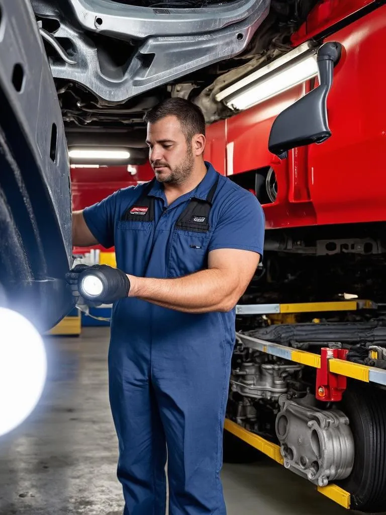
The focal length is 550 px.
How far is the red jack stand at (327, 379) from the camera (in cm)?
217.6
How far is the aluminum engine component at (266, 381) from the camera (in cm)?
265.6
